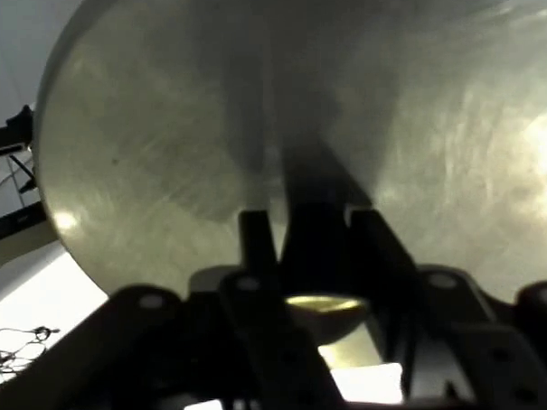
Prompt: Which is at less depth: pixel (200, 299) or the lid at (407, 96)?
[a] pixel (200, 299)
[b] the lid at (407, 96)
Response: a

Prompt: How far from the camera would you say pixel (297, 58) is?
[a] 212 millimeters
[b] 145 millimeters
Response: b

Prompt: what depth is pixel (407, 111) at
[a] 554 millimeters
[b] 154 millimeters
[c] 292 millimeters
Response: b

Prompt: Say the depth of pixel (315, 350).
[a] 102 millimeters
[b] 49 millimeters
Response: a

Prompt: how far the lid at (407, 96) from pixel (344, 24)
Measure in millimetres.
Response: 23 millimeters

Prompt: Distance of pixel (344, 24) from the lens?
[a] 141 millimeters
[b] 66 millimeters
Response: a

